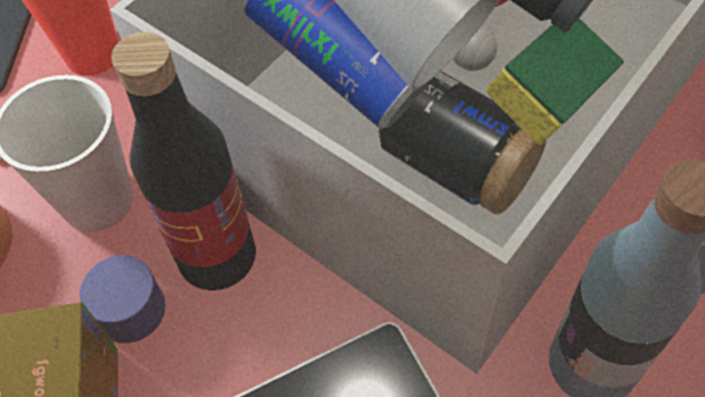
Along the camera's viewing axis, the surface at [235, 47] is 66 cm out.
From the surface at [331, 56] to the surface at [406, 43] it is 8 cm.
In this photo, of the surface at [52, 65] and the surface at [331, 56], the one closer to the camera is the surface at [331, 56].
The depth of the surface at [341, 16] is 56 cm.
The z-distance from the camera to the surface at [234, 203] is 55 cm.
